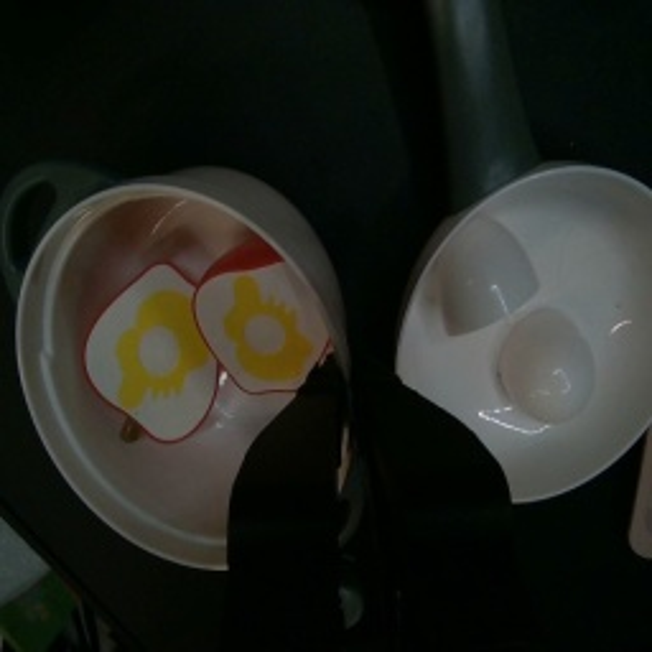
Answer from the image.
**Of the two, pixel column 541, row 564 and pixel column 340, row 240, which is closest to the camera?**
Pixel column 340, row 240.

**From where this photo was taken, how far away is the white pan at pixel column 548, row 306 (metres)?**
0.178 meters.

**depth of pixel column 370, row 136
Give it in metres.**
0.169 meters.

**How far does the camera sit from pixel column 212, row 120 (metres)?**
0.170 meters.

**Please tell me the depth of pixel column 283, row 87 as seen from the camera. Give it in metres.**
0.166 meters.

